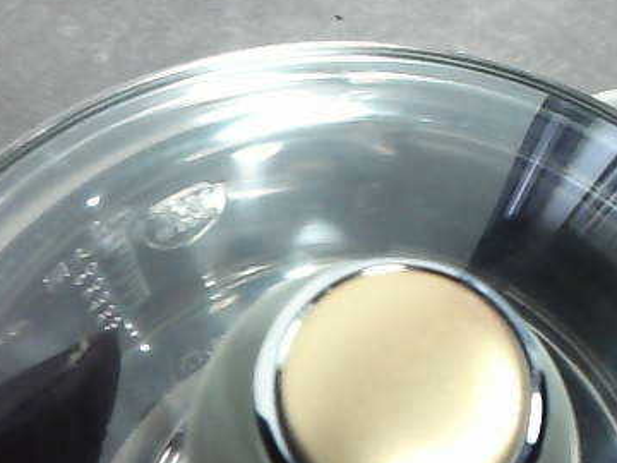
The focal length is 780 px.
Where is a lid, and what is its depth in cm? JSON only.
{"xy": [232, 175], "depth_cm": 22.3}
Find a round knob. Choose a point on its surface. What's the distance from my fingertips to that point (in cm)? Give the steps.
Where the fingertips would meet: pixel (383, 351), depth ≈ 13.3 cm
Round knob: pixel (403, 386), depth ≈ 12.7 cm
Ahead = object depth - fingertip depth = 12.7 - 13.3 = -0.6 cm
Right of the fingertips ≈ 0.3 cm
Down from the fingertips ≈ 0.4 cm
Straight-line distance = √(ahead² + right² + down²) = √((-0.6)² + 0.3² + 0.4²) = 0.8 cm
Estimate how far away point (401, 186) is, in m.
0.236
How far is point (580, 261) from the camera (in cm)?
23.3
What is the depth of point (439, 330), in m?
0.133
